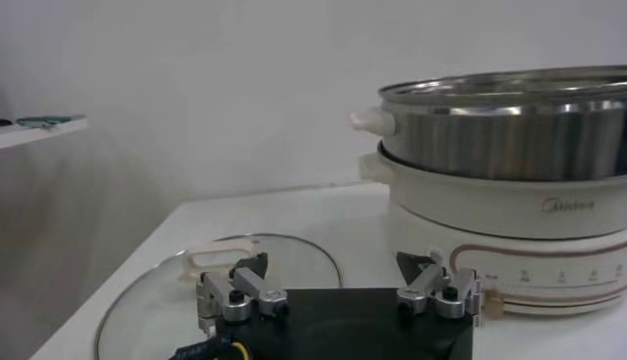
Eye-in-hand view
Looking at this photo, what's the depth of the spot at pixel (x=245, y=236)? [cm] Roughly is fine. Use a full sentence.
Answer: In this image, the depth of the spot at pixel (x=245, y=236) is roughly 55cm.
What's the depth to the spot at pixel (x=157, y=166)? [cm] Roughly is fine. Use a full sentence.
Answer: The spot at pixel (x=157, y=166) appears at a camera distance of 71cm.
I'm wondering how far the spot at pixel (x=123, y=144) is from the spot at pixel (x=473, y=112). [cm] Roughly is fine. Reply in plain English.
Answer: Straight-line distance, the spot at pixel (x=473, y=112) to the spot at pixel (x=123, y=144): 70cm.
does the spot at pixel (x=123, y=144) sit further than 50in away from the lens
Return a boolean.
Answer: false
